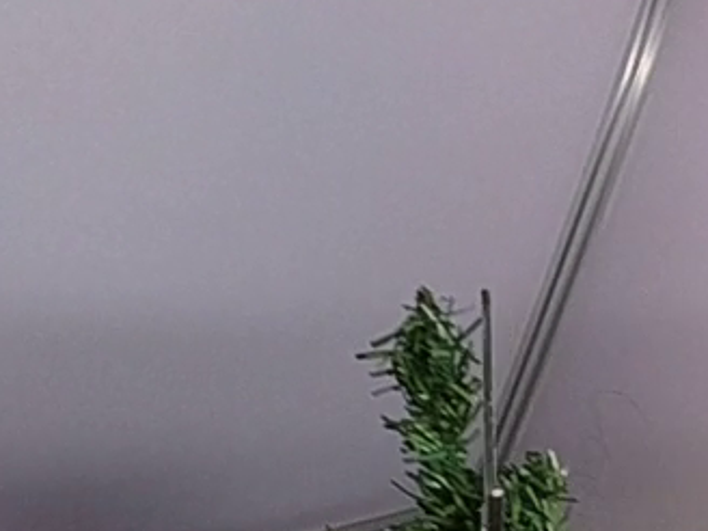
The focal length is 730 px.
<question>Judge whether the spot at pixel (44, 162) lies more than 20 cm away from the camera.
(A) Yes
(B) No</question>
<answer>A</answer>
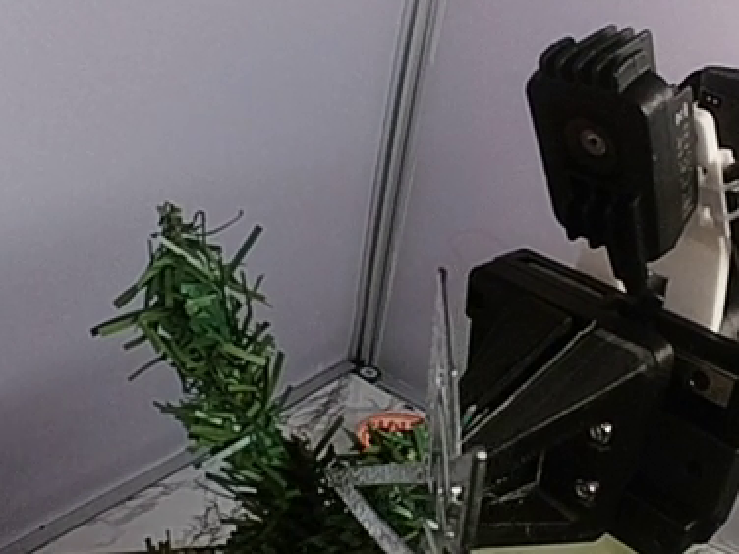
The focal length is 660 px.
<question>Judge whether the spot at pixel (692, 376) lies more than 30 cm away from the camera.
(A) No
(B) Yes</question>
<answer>A</answer>
